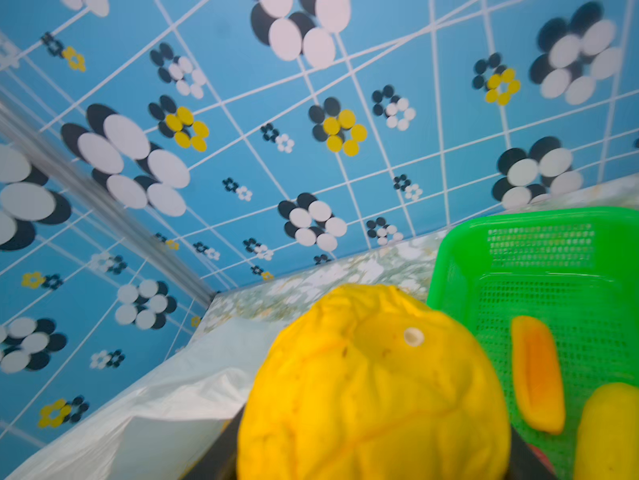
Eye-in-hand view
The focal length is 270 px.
**Need depth of the spot at <391, 154> from the camera. Roughly is fine. Reply in plain English.**
It's 21 in away.

**Relative to the camera, is the spot at <407, 370> farther off than the spot at <128, 334>?**
No

**In terms of distance to the camera, which is greater: the spot at <638, 93> or the spot at <590, 147>? Reply in plain English.**
The spot at <590, 147>, I'd say.

**What is the depth value of the spot at <599, 406>? Roughly is fine. Reply in plain English.**
About 9 in from the camera.

**What is the distance between the spot at <356, 74> and the spot at <391, 154>, measured point to point? Roughly is fine. Reply in plain English.**
Around 6 in.

**Let me know whether the spot at <356, 74> is farther from the camera than 7 in.**
Yes

**Distance, the spot at <128, 334> to the spot at <590, 147>? Roughly is fine. Reply in plain English.**
The distance is about 43 in.

